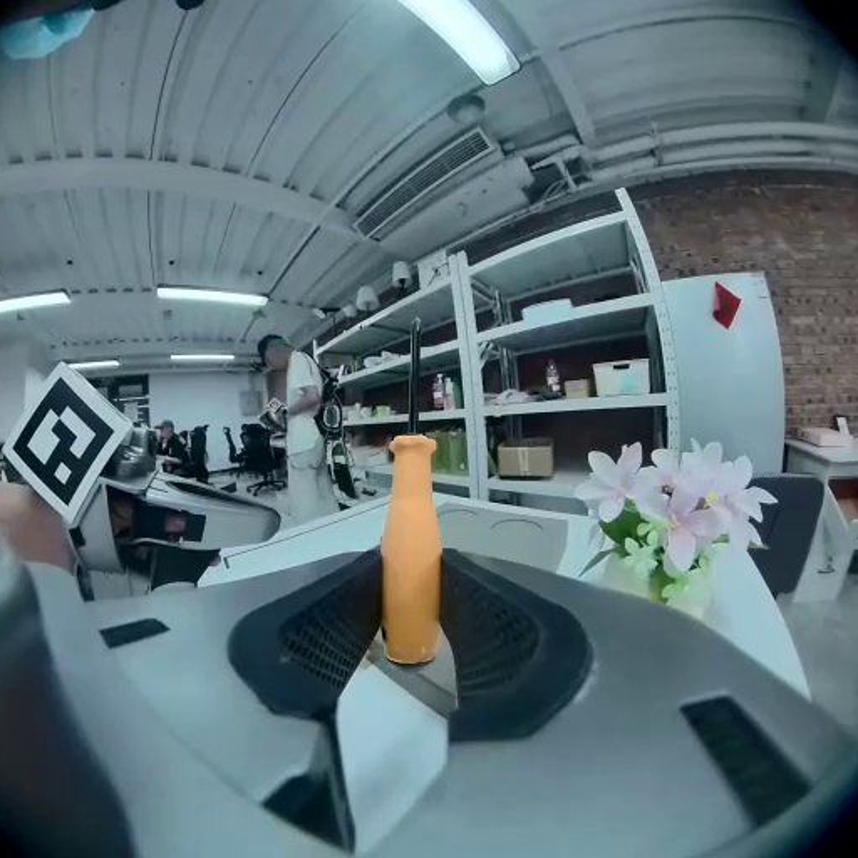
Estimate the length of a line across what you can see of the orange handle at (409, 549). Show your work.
Real size ≈ 2.5 cm
Endpoints: (382, 549), (441, 549)
Size in the image = 441 − 382 = 59 px
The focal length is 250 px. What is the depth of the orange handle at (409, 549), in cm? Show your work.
Distance from the camera = focal length × real size ÷ size in the image = 250 × 2.5 ÷ 59 = 10.6 cm
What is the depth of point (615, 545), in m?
0.178
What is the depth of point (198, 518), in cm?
13.0
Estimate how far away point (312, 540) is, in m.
0.476
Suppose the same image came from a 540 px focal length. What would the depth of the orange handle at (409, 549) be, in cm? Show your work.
Distance from the camera = focal length × real size ÷ size in the image = 540 × 2.5 ÷ 59 = 22.9 cm
